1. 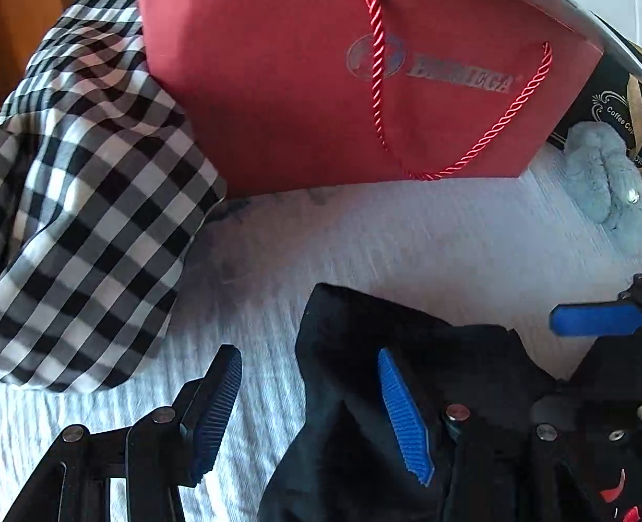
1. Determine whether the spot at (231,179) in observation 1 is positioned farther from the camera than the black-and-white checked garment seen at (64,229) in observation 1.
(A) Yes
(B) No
A
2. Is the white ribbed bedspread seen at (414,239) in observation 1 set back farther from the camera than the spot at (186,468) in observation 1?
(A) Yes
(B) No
A
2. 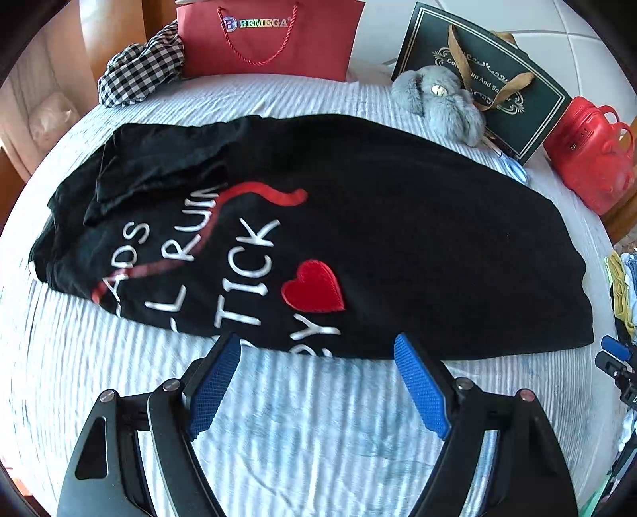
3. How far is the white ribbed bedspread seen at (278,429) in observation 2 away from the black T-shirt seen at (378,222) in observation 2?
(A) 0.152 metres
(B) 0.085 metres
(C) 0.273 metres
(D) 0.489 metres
A
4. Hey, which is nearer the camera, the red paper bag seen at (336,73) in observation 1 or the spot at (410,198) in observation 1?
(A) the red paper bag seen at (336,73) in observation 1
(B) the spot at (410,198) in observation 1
A
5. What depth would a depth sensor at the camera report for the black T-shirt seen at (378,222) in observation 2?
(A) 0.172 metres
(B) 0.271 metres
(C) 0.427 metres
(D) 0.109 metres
A
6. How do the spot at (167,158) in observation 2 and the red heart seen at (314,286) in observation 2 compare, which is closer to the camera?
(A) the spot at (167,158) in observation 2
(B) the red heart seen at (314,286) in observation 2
B
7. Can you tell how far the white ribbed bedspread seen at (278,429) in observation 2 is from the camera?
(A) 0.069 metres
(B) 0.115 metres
B
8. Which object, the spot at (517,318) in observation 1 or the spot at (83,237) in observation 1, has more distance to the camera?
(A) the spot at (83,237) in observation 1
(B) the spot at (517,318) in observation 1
B
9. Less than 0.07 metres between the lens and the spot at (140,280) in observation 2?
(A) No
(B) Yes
A
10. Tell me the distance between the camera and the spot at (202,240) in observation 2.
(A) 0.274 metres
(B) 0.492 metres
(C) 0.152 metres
C
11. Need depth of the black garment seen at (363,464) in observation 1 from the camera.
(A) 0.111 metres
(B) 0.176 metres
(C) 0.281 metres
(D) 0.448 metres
A
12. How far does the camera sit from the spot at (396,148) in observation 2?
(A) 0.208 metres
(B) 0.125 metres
A
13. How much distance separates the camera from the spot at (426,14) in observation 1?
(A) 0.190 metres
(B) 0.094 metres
B
